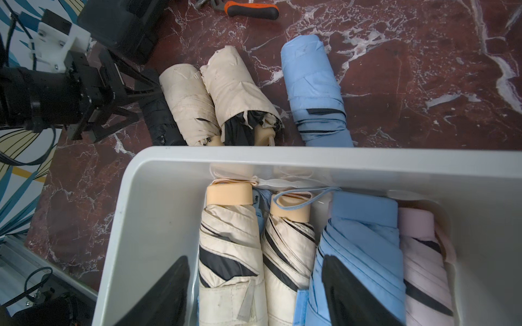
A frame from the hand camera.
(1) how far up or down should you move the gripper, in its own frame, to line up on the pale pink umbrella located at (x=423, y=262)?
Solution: 1.9 inches down
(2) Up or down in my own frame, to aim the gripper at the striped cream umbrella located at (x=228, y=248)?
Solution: down
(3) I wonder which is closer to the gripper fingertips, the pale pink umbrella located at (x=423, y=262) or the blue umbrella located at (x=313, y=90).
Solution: the pale pink umbrella
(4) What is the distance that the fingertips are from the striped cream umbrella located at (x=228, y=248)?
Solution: 3.8 inches
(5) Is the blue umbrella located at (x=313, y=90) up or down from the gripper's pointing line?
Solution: up
